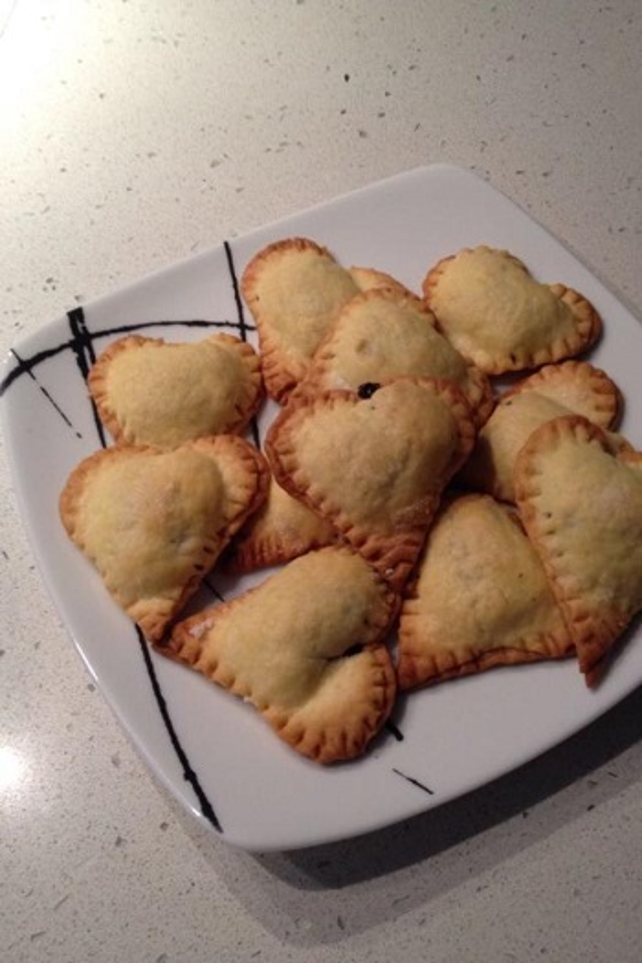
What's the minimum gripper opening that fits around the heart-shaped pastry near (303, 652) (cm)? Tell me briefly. About 7.5 centimeters across.
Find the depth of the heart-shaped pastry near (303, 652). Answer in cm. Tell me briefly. Around 52.8 centimeters.
